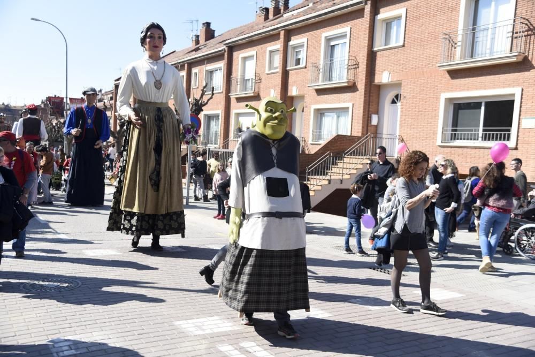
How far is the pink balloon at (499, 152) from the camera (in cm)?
772.7
